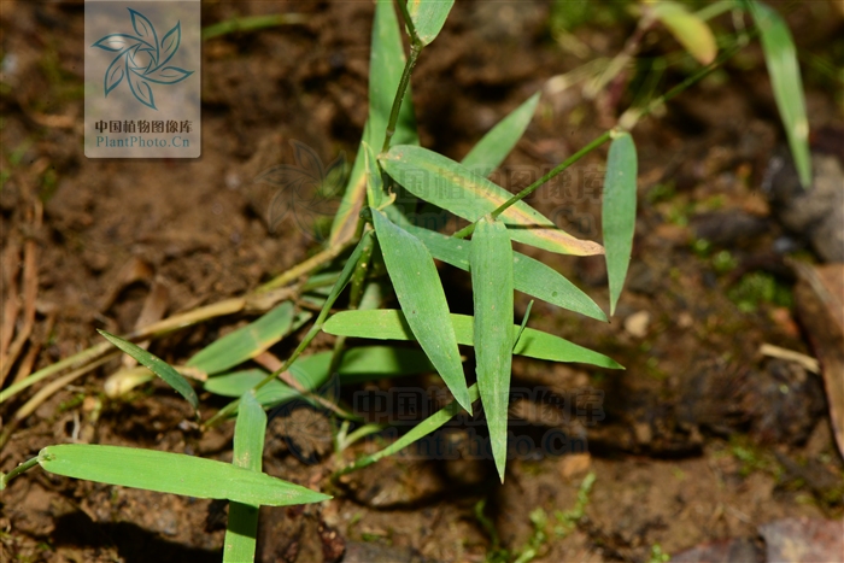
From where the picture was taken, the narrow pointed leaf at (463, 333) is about 0.155 m away.
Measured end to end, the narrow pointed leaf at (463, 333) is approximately 0.048 m.
